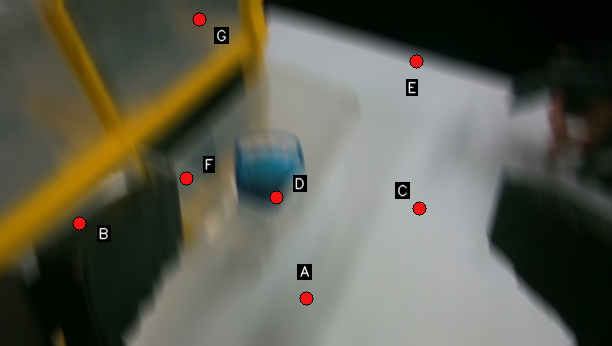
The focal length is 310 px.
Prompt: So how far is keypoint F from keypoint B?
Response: 0.109m or so.

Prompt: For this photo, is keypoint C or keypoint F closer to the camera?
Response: Looks like keypoint F.

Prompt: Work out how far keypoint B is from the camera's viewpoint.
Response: It's 0.061m away.

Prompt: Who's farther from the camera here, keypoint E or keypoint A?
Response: Farther: keypoint E

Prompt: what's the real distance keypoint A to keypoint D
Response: Approximately 0.081m.

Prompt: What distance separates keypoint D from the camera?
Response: I'd estimate 0.230m.

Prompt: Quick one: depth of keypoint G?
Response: That's 0.183m.

